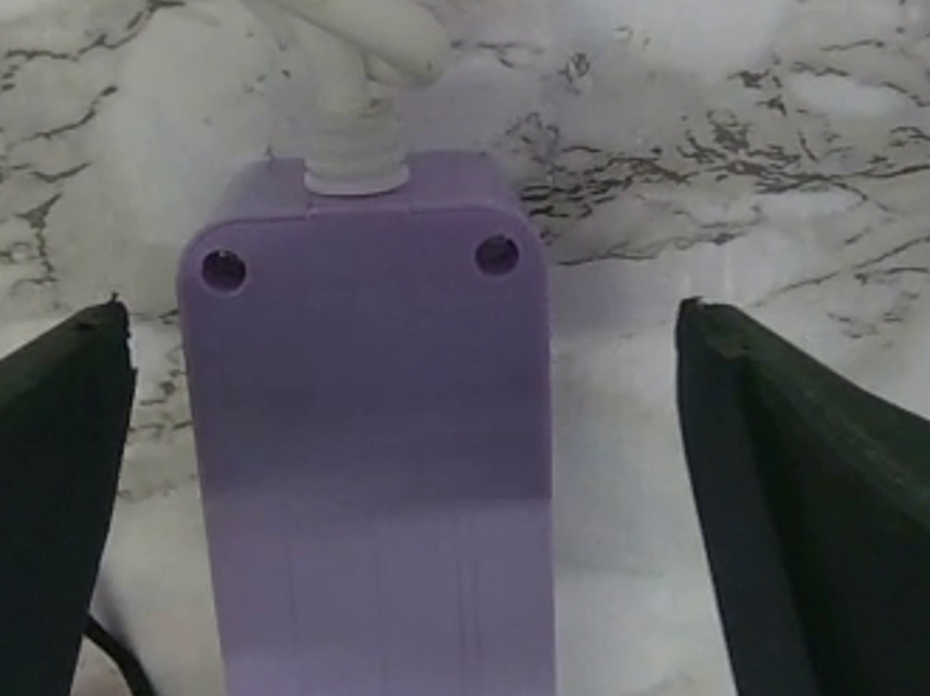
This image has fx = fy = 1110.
Operator: Give the horizontal offset in the image from the fingertips to the purple power strip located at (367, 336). I need it in inches.
Robot: 0.2 inches to the left
